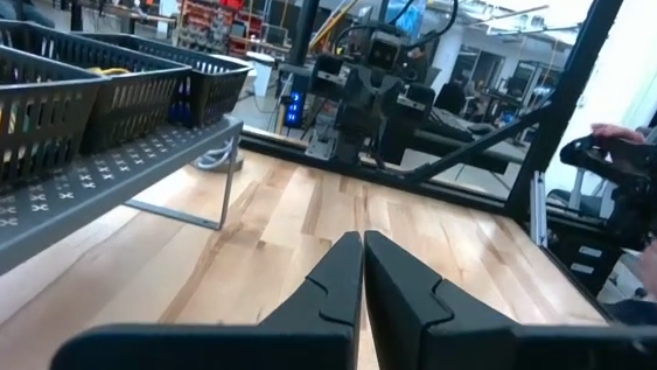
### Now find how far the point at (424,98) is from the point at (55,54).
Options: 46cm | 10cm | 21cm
46cm

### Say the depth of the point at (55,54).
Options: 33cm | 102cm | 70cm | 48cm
33cm

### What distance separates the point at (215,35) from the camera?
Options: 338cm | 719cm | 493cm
338cm

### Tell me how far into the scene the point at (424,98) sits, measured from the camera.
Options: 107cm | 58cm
58cm

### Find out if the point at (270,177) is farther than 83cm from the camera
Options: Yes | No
No

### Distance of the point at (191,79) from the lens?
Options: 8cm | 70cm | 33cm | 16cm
33cm

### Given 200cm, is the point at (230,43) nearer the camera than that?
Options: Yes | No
No

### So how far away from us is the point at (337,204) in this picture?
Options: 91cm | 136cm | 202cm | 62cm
62cm

